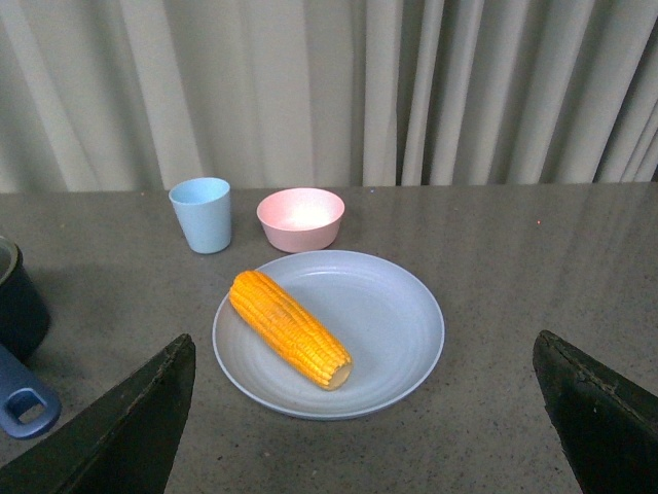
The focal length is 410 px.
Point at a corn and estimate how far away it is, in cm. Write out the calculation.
Pixel: (289, 328)
Endpoints: (272, 347), (307, 311)
Span in pixels = sqrt((307 - 272)^2 + (347 - 311)^2) = 50 px
Real span ≈ 4.6 cm
Distance from the camera = focal length * real span / span in pixels = 410 * 4.6 / 50 = 37.7 cm
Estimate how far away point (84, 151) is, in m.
0.684
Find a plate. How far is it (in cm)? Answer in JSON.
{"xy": [371, 303], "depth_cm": 45.8}
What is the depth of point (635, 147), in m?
0.679
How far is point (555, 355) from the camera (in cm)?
9.0
